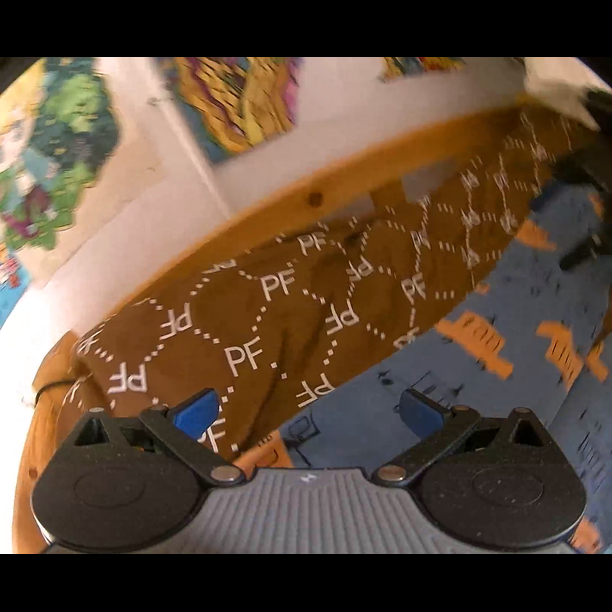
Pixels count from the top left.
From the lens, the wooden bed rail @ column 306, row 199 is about 13 inches away.
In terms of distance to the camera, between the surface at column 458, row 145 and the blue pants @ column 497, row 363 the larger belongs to the surface at column 458, row 145.
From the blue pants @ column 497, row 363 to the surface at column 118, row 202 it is 18 inches.
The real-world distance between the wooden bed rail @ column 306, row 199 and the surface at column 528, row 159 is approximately 14 inches.
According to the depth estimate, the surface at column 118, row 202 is 11 inches from the camera.
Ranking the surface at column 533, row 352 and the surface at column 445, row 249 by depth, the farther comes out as the surface at column 445, row 249.
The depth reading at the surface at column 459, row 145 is 14 inches.
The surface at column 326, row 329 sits 10 inches from the camera.
